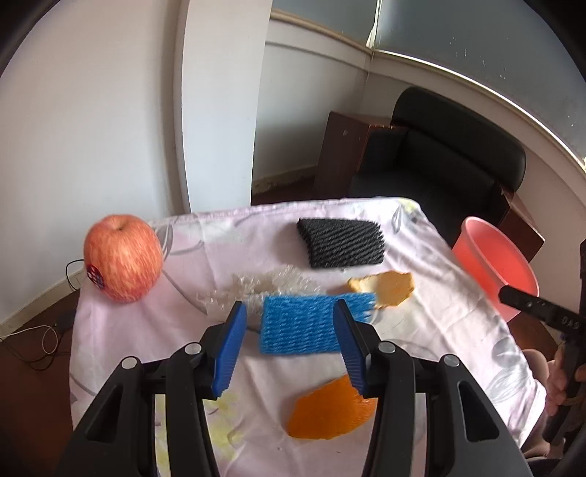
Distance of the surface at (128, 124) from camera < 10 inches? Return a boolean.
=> false
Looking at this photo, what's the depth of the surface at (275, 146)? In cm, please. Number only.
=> 114.9
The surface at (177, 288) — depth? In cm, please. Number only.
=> 20.1
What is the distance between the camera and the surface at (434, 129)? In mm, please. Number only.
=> 881
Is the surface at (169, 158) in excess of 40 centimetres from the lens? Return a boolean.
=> true
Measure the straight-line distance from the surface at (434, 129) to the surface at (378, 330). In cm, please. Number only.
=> 118.1
